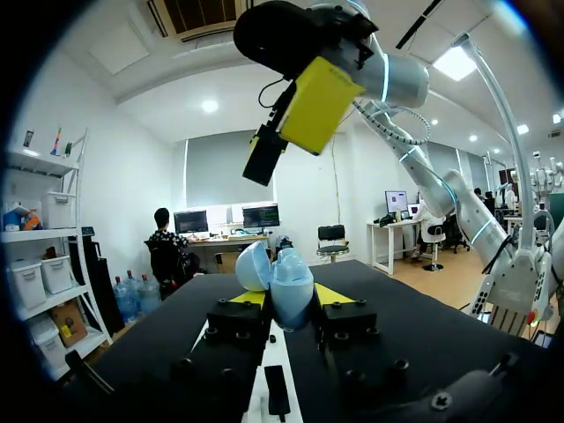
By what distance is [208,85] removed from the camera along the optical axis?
1.525 metres

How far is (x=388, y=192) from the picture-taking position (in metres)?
2.590

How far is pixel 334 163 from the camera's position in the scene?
302.3cm

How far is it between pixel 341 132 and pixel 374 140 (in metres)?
0.616

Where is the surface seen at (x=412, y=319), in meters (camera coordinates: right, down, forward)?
(0.228, 0.195, 0.251)

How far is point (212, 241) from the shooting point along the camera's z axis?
2.188 meters

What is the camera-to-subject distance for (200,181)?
2817 millimetres

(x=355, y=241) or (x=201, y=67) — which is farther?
(x=355, y=241)

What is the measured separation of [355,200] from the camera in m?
2.963

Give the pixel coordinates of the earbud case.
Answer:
(286, 282)

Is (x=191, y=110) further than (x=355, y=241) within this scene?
No

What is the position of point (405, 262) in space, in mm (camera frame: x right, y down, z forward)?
(1893, 775, 2572)

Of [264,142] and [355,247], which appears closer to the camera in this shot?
[264,142]

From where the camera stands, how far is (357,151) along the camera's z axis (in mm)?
2881

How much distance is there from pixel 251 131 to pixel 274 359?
127.57 inches

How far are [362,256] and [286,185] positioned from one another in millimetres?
1702

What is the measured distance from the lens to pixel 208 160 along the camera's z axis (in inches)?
111.79

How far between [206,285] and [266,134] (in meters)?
0.599
